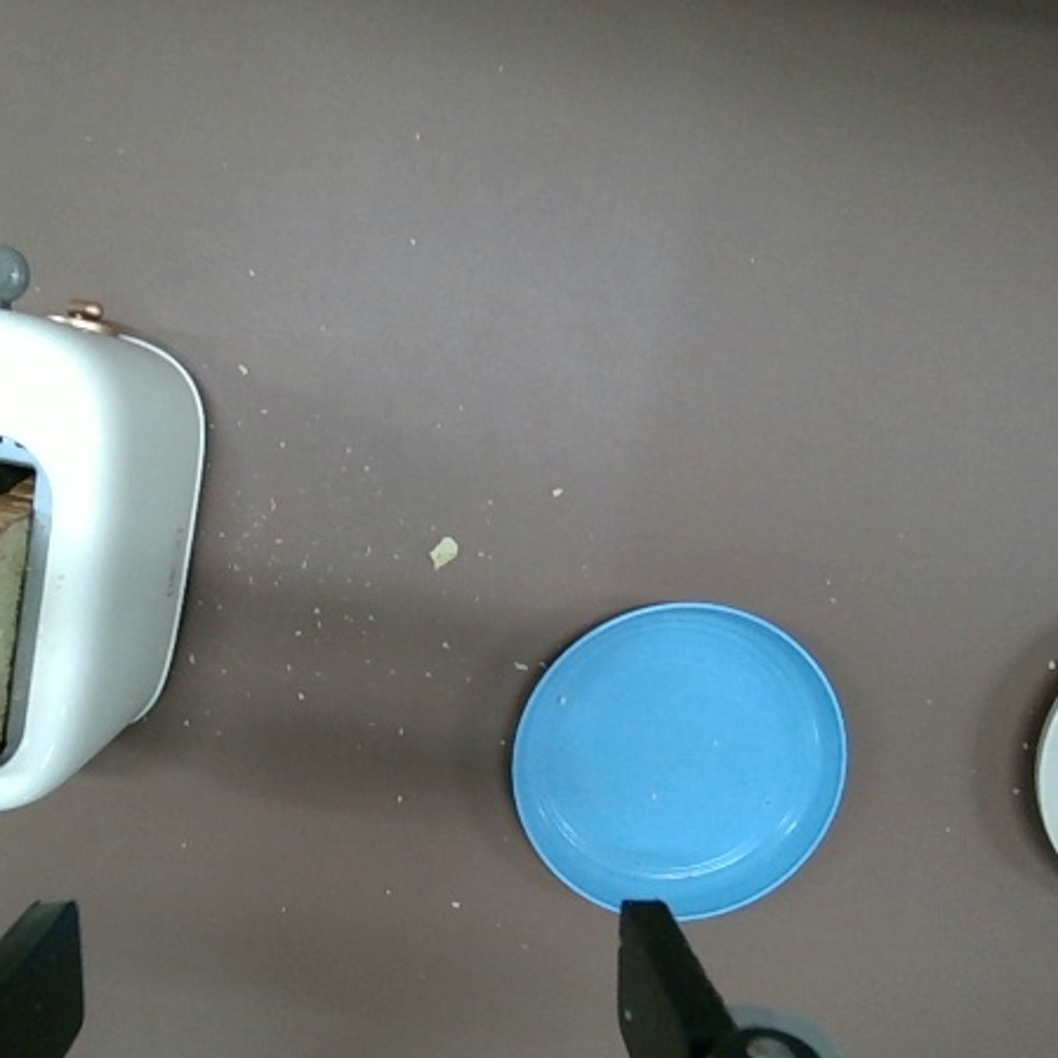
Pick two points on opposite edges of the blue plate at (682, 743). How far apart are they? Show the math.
Actual size ≈ 19.6 cm
Edge pixels: (514, 761), (844, 761)
Size in pixels = 844 - 514 = 330 px
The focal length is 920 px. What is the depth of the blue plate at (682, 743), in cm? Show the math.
Distance from the camera = focal length × actual size / size in pixels = 920 × 19.6 / 330 = 54.6 cm
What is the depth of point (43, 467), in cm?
37.7
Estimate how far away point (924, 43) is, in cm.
49.4
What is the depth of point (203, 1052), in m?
0.595
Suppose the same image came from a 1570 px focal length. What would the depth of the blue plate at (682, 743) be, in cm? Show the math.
Distance from the camera = focal length × actual size / size in pixels = 1570 × 19.6 / 330 = 93.2 cm
